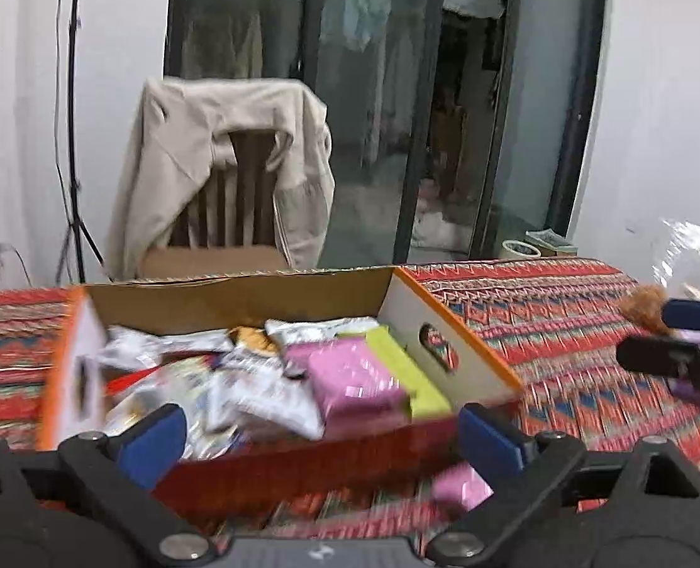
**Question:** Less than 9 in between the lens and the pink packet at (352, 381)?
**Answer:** no

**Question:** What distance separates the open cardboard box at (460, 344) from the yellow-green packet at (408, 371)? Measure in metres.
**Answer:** 0.049 m or so.

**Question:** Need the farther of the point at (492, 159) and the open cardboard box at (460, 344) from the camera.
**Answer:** That would be the point at (492, 159).

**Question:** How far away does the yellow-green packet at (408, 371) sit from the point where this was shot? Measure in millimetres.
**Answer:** Its depth is about 390 mm.

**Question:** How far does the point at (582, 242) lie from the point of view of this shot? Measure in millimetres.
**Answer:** Looks like 2594 mm.

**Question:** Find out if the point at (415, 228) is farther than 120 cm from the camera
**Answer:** yes

